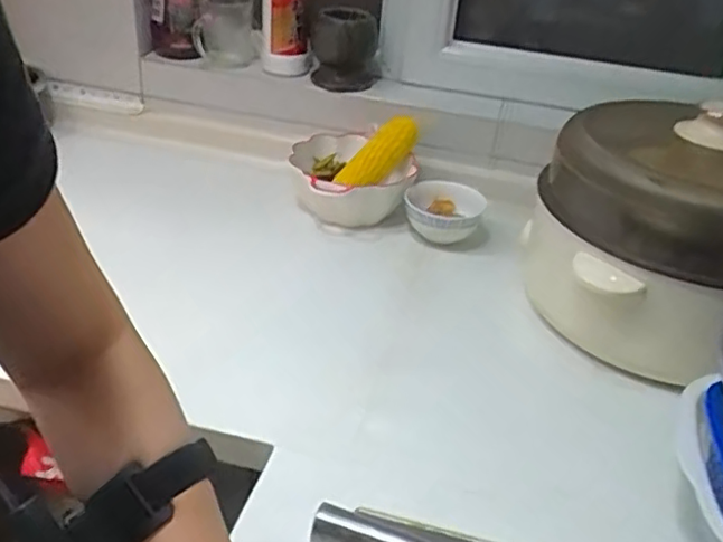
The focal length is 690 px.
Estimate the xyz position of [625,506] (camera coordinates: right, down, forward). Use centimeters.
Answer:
(31.4, 28.2, 81.7)

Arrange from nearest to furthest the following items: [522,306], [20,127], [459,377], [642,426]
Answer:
1. [20,127]
2. [642,426]
3. [522,306]
4. [459,377]

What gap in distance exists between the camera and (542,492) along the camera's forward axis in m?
0.847

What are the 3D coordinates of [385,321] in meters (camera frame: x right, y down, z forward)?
(0.034, 0.071, 0.969)

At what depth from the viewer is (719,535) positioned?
0.486m

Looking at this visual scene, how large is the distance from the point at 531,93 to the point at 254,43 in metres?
0.435

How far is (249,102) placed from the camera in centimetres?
107.3

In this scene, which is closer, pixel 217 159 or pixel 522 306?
pixel 522 306

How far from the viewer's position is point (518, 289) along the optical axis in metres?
0.833

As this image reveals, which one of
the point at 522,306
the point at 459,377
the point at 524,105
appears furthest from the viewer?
the point at 524,105

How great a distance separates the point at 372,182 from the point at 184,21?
1.253 feet

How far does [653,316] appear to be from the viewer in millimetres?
692

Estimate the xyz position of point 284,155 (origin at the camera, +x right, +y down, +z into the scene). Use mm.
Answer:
(-112, -169, 1008)

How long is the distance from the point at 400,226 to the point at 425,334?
0.155 meters

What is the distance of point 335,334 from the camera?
100.7 cm

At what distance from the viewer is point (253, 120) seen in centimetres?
105.7

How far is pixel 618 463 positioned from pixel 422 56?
613 mm

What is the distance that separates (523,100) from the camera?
101.7cm

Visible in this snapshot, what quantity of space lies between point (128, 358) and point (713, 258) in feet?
1.797

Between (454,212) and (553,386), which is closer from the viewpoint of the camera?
(553,386)

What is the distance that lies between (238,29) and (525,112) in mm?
447

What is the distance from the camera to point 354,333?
99.2 centimetres
